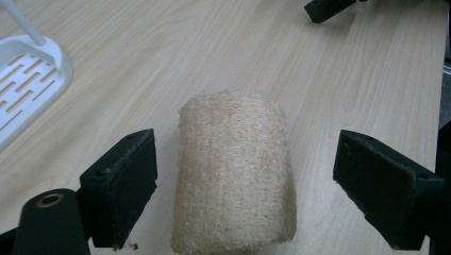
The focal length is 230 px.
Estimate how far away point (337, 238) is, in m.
0.146
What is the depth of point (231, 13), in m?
0.235
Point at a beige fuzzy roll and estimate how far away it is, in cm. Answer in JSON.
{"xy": [235, 204], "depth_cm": 9.4}
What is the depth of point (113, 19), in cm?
22.2
